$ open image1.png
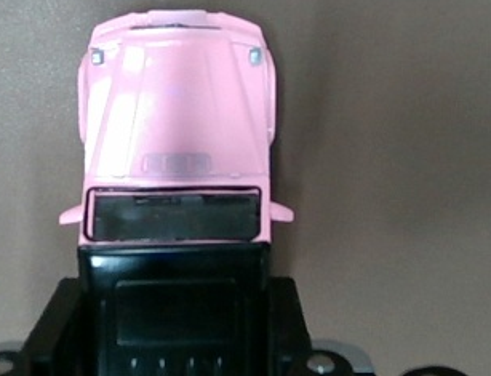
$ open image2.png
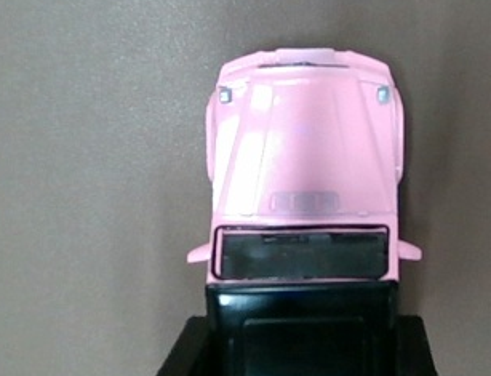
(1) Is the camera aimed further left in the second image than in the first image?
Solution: yes
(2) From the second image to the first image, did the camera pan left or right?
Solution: right
